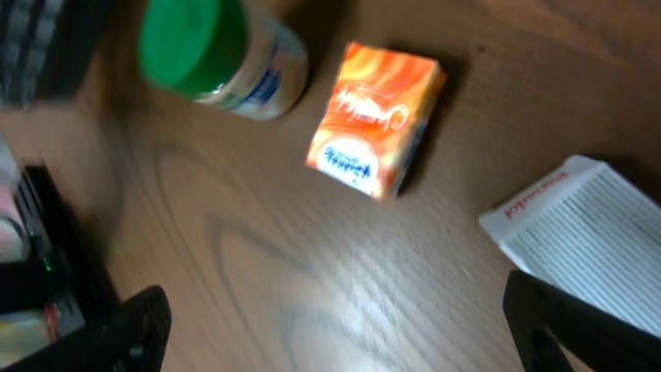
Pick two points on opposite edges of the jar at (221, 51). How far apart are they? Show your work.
Physical size: about 9.8 cm
Endpoints: (143, 28), (306, 77)
Apparent size = sqrt((306 - 143)^2 + (77 - 28)^2) = 170 px
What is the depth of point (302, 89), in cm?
22.7
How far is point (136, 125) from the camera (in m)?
0.35
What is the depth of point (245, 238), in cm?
25.4
